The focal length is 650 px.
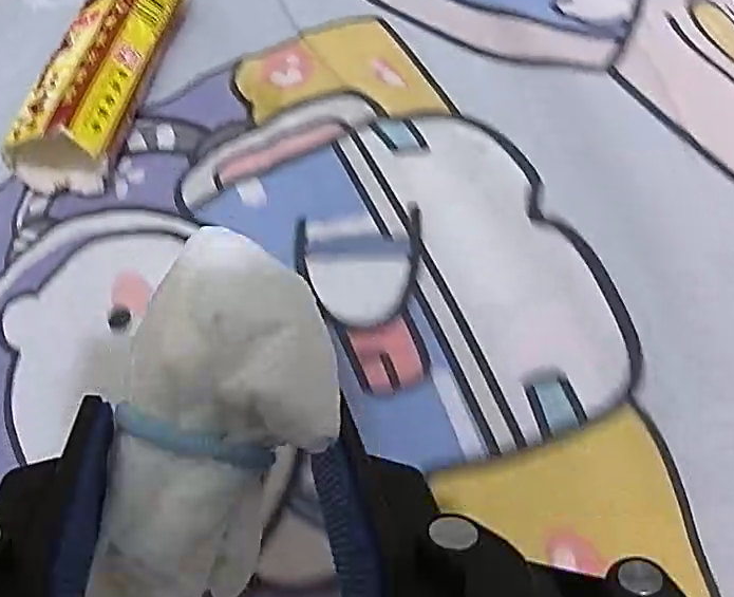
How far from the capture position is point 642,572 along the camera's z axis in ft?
0.256

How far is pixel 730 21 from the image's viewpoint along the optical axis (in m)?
0.220

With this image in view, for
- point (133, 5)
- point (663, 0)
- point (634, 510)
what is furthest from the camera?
point (133, 5)

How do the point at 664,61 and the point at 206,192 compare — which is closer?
the point at 664,61

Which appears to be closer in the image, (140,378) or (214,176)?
(140,378)

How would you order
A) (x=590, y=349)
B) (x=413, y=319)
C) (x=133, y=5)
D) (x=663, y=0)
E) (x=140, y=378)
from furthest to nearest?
(x=133, y=5) → (x=663, y=0) → (x=413, y=319) → (x=590, y=349) → (x=140, y=378)

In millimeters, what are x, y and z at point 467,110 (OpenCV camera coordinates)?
(36, -63, 215)

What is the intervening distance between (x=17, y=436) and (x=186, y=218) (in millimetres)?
106

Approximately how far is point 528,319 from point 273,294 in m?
0.096

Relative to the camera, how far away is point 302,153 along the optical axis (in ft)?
0.755

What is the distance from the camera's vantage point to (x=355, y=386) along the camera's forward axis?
0.187 meters

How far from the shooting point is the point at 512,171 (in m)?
0.200

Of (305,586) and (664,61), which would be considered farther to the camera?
(664,61)

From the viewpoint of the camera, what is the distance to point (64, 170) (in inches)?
9.39

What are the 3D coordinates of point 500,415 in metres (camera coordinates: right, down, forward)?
(0.036, 0.031, 0.170)

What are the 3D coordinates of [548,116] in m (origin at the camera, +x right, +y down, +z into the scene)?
(0.062, -0.058, 0.204)

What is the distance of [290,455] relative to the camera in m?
0.183

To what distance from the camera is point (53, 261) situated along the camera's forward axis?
248 millimetres

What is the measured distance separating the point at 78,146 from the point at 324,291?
11.0cm

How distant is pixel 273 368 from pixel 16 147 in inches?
7.60

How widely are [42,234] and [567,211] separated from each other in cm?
21.3

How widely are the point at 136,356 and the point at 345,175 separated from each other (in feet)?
0.416

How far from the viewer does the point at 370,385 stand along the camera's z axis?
7.30 inches
